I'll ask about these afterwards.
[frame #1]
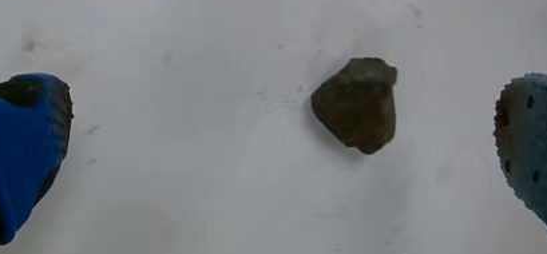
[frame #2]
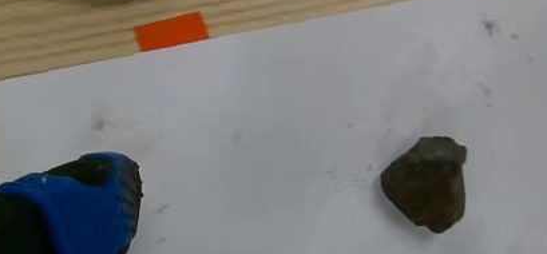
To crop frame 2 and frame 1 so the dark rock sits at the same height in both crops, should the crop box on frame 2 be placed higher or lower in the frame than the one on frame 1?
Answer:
lower
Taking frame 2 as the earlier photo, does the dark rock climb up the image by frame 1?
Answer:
yes
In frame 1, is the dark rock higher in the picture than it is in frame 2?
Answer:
yes
